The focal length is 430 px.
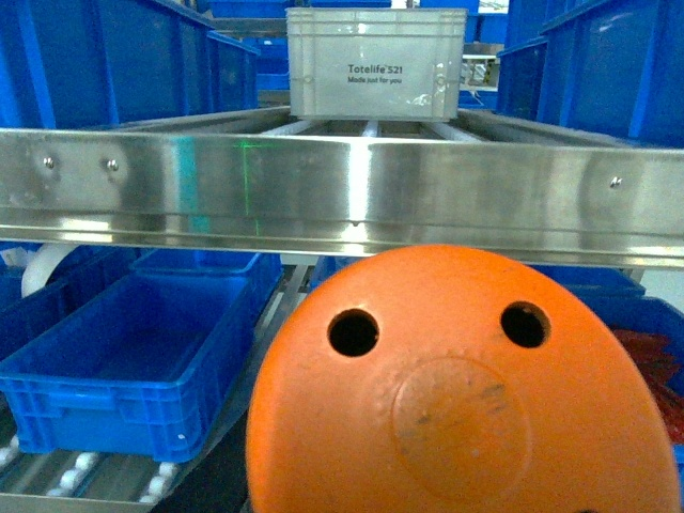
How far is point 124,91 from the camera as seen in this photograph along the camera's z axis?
1.694 ft

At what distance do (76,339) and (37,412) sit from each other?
19.2 centimetres

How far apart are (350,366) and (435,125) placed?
3.035 feet

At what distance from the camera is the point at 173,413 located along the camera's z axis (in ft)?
2.203

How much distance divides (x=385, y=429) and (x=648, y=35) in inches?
21.09

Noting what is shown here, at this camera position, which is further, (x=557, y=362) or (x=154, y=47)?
(x=154, y=47)

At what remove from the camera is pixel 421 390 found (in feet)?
0.238

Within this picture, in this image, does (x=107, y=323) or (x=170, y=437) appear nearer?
(x=170, y=437)

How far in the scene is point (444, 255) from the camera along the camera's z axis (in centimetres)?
8.6

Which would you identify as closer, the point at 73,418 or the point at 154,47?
the point at 154,47

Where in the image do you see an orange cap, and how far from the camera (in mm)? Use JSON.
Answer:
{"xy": [459, 385], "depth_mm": 73}

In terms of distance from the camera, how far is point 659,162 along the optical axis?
0.324 meters

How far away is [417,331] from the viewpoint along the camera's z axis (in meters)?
0.077

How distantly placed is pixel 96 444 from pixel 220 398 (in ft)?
0.694

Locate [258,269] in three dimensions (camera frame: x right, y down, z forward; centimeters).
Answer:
(-24.7, 0.8, 117.0)

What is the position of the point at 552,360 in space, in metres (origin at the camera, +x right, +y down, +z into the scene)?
(0.035, 0.016, 0.074)

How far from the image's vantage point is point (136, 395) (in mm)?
656

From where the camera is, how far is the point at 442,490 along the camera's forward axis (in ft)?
0.217
